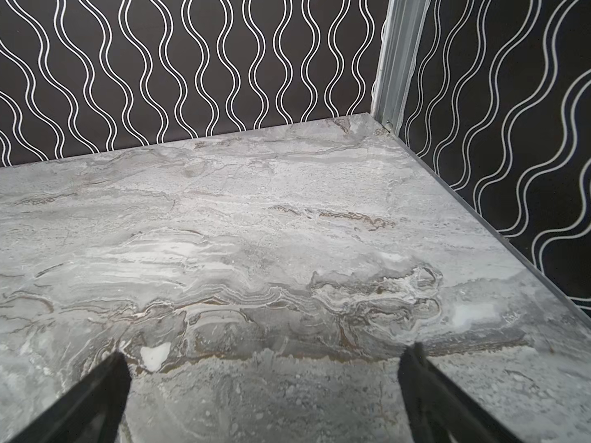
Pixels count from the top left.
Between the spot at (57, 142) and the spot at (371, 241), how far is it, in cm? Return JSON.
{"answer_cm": 48.8}
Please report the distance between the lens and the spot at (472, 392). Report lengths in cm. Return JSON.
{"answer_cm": 18.0}
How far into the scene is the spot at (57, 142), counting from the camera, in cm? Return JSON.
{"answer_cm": 39.5}
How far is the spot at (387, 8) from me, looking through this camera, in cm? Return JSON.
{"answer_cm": 40.2}
